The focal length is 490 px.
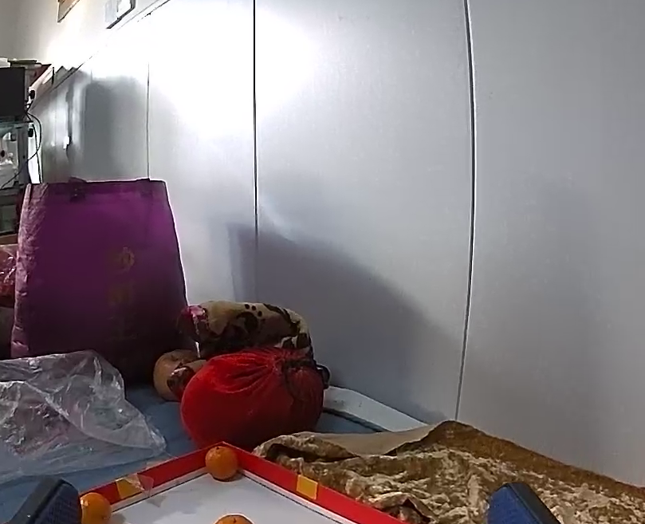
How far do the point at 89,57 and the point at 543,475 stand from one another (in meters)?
1.565

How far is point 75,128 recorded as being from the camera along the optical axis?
56.48 inches

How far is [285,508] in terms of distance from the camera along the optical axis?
0.419 meters

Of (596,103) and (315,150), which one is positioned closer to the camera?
(596,103)

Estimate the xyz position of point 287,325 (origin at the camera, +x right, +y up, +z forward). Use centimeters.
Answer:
(-4.8, -8.7, 66.7)

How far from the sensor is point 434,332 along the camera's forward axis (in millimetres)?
607

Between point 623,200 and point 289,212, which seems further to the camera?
point 289,212

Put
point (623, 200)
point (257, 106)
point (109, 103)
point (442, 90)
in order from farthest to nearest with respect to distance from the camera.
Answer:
point (109, 103)
point (257, 106)
point (442, 90)
point (623, 200)

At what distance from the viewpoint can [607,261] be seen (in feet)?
1.473

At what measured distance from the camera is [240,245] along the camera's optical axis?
0.864m

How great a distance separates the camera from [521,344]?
0.524 meters

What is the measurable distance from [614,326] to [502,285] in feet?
0.457

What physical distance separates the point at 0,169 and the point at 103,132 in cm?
36.3

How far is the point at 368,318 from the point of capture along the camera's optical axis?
0.679 m

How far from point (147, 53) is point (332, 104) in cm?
62.2

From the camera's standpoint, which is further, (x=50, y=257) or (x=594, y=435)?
(x=50, y=257)

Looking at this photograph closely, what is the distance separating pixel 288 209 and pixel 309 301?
0.149 meters

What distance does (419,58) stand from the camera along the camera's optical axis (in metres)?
0.581

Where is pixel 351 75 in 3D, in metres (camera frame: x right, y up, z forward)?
(0.044, 0.264, 0.659)

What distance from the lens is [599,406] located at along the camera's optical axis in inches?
18.02

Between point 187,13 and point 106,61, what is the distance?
44.2 cm

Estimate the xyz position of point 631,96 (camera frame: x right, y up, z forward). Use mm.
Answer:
(314, 180, 411)

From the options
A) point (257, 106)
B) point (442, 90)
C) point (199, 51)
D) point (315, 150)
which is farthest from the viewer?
point (199, 51)
